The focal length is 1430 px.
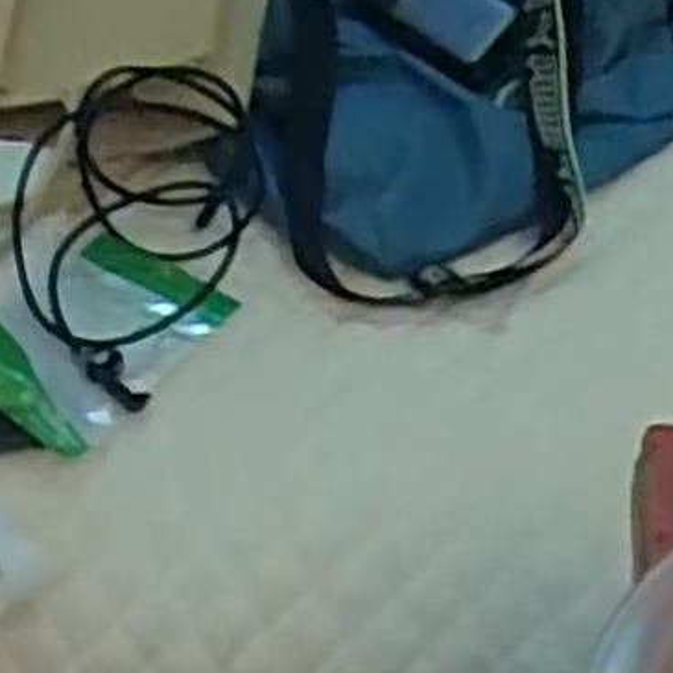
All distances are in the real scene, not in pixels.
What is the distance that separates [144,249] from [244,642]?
283mm

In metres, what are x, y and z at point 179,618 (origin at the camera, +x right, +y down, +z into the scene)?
(-0.083, 0.151, 0.755)

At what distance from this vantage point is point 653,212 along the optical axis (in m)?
0.95

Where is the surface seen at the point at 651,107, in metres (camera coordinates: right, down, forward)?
(0.211, -0.153, 0.996)

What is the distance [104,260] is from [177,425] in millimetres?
135

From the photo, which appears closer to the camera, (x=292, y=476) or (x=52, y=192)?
(x=292, y=476)

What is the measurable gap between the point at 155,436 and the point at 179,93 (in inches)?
8.22

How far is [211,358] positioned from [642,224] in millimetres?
300

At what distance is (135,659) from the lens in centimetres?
75.6

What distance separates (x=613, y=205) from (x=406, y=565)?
0.31m

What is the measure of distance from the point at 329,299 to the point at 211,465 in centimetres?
15.6

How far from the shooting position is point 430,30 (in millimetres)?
1015

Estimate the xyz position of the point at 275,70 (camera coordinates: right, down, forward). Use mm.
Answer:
(-43, -183, 1001)

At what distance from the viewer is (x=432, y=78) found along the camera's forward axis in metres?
0.95

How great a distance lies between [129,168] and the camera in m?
0.92

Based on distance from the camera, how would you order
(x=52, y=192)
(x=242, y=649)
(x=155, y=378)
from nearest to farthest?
(x=242, y=649) → (x=155, y=378) → (x=52, y=192)

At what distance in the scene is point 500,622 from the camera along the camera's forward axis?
762 mm

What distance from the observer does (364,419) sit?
2.666 ft

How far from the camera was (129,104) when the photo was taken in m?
0.88

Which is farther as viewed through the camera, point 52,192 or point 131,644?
point 52,192

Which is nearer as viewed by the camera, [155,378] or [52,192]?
[155,378]

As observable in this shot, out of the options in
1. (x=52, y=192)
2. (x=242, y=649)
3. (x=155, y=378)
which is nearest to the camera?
(x=242, y=649)

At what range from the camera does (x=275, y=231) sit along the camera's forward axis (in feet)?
3.02
